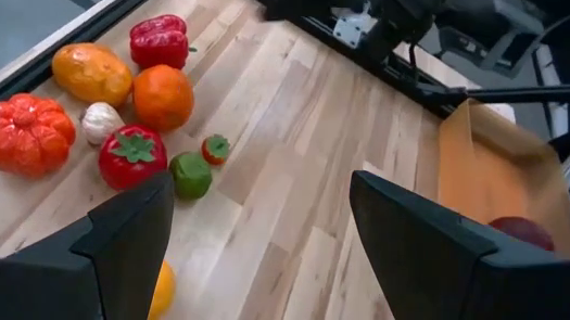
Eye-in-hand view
Input: Which half of the photo would you search to find the orange pumpkin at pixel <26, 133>, right or left?
Output: left
Input: A tool is carried from the orange pumpkin straight over to the red pepper at pixel <159, 34>. Does it head right or left in the picture?
Output: right
Input: If the tomato at pixel <131, 158> were dragged vertically to the bottom of the photo, would the bottom-left quarter contain it?
Output: yes
Input: If the camera image were mistakenly flipped horizontally, would the red pepper at pixel <159, 34> appear to the right or left of the gripper?
Output: right
